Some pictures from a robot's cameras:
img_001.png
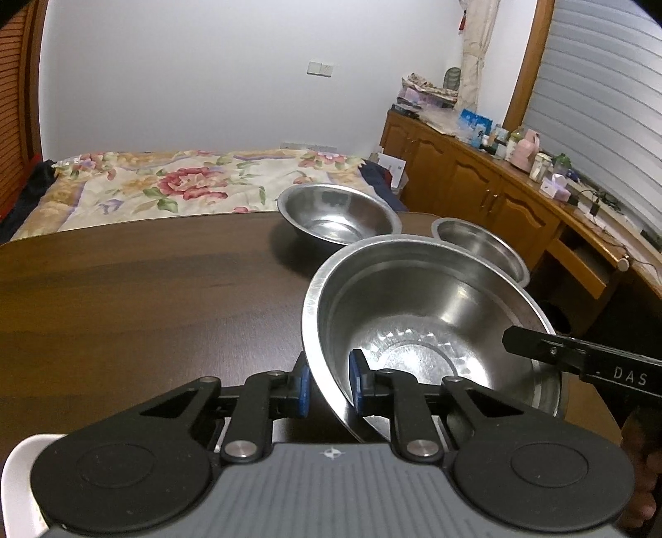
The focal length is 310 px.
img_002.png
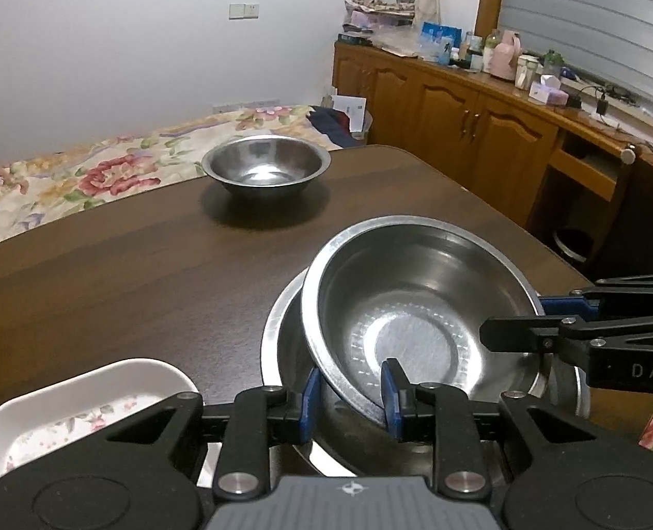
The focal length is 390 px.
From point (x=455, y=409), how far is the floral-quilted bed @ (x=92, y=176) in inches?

Roughly 49.4 in.

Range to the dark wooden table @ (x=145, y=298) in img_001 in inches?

Roughly 8.9 in.

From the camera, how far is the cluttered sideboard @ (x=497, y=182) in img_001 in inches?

Roughly 50.8 in.

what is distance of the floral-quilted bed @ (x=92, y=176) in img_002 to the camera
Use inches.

Roughly 40.3 in.

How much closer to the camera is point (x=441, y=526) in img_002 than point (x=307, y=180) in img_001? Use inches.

44.3 in.

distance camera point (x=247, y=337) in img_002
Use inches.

Roughly 10.1 in.

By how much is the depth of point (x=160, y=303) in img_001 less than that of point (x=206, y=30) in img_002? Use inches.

59.6 in.

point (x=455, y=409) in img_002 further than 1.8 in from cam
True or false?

True.

